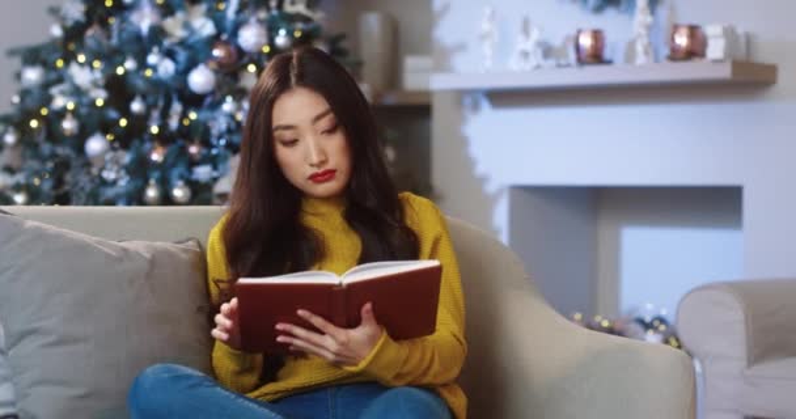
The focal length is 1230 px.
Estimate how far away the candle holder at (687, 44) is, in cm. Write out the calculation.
Edge pixels: (669, 42), (706, 42)
Real span ≈ 10.6 cm
Span in the image = 706 - 669 = 37 px
Distance from the camera = focal length · real span / span in the image = 1230 · 10.6 / 37 = 352.4 cm
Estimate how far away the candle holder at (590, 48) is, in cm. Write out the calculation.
Edge pixels: (589, 28), (589, 64)
Real span ≈ 10.9 cm
Span in the image = 64 - 28 = 36 px
Distance from the camera = focal length · real span / span in the image = 1230 · 10.9 / 36 = 372.4 cm
